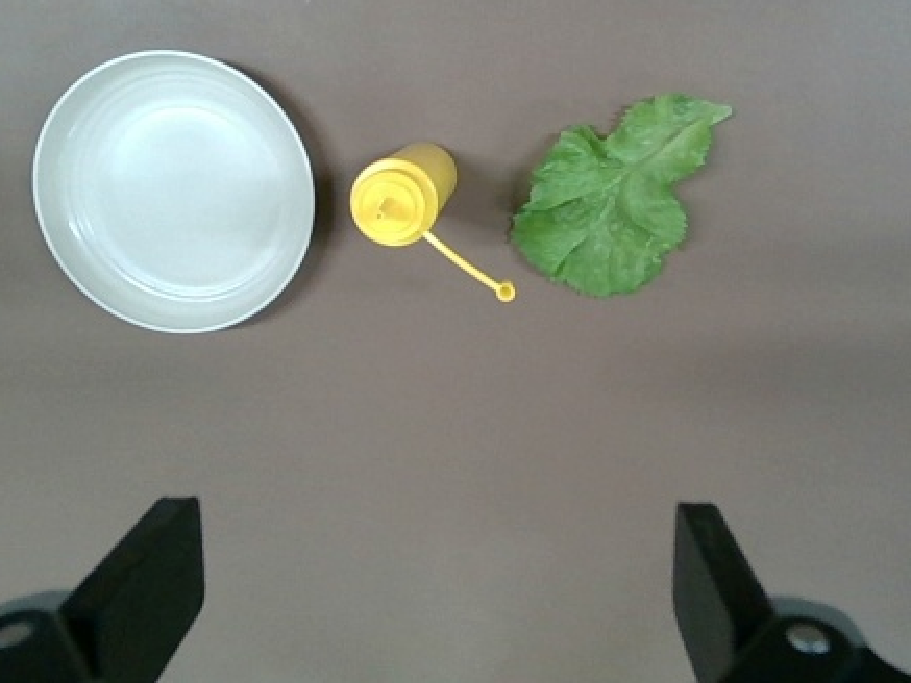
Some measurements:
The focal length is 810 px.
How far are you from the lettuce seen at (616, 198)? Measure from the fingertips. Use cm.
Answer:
42.1 centimeters
